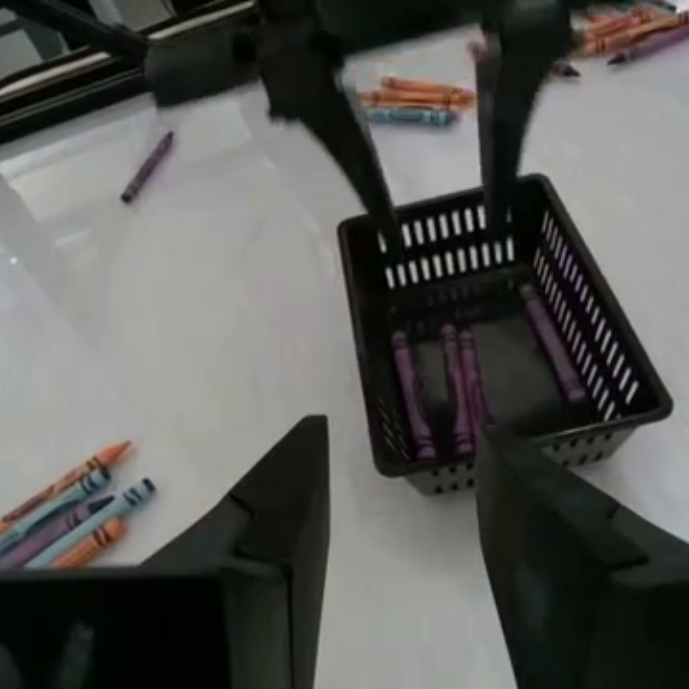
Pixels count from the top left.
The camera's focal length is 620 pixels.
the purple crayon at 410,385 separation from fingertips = 20.2cm.
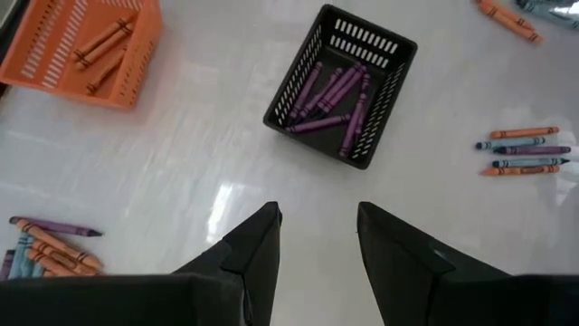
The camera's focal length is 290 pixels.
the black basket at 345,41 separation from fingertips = 29.0cm.
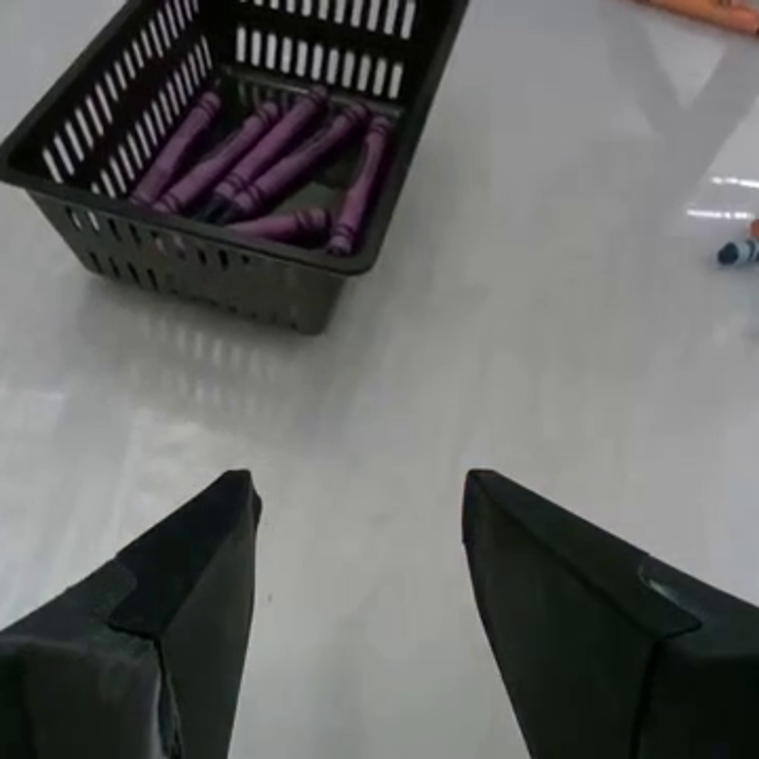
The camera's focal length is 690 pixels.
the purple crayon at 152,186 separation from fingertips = 18.8cm.
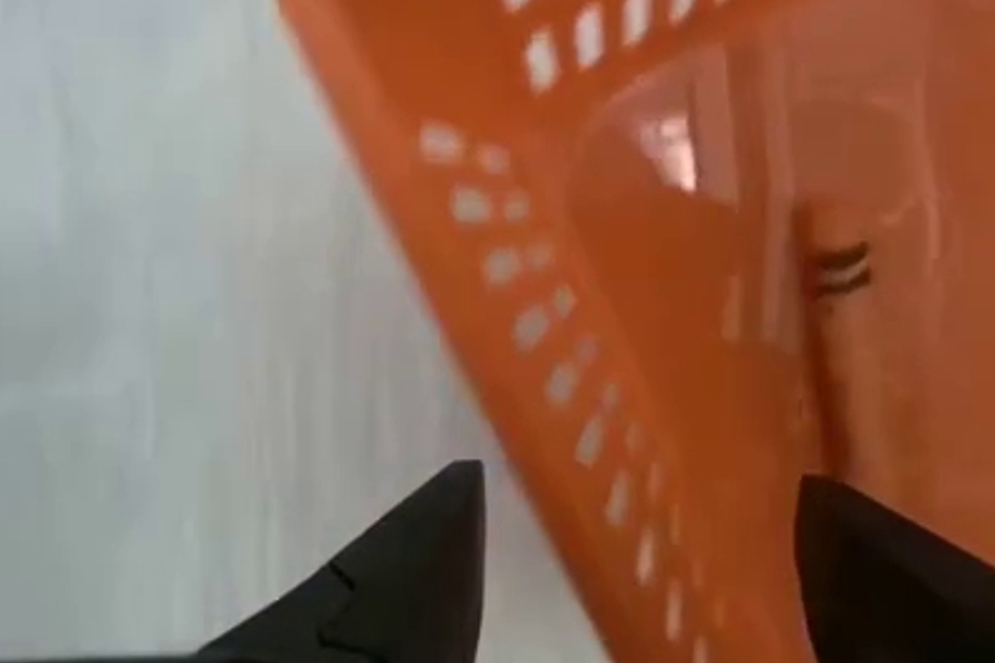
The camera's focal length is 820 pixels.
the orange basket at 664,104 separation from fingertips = 6.1cm.
